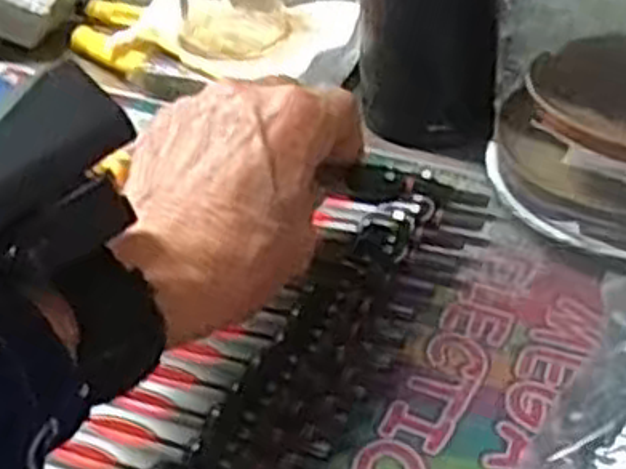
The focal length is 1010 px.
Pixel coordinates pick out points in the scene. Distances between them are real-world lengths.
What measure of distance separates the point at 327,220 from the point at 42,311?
0.639 feet

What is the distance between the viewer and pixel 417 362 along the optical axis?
371 mm

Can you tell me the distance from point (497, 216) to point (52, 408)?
24.2cm

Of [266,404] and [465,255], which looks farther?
[465,255]

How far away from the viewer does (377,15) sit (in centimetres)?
46.4

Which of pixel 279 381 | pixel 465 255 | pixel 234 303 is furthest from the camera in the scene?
pixel 465 255

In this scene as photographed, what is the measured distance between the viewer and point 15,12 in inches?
22.23

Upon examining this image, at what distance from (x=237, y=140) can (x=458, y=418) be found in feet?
0.400

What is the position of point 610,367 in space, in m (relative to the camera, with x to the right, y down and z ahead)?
(0.092, 0.041, 0.322)

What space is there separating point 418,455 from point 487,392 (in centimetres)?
3.8

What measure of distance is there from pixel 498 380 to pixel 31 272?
0.182 metres

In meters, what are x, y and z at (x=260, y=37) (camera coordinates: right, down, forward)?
(-0.028, -0.104, 0.533)

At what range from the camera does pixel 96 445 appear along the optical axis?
0.332 meters

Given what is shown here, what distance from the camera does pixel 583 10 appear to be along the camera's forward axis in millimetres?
495

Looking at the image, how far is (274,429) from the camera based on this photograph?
330mm

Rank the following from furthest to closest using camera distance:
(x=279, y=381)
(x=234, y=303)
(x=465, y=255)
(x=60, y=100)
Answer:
1. (x=465, y=255)
2. (x=279, y=381)
3. (x=234, y=303)
4. (x=60, y=100)

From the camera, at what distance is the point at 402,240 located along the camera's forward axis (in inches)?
16.30

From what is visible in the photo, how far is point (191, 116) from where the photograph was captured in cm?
33.6

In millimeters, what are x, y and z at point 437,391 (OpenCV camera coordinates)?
(43, 55, 361)

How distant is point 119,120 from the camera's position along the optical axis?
0.275m

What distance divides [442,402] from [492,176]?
0.405ft

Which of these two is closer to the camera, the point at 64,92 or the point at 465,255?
the point at 64,92

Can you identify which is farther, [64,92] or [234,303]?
[234,303]
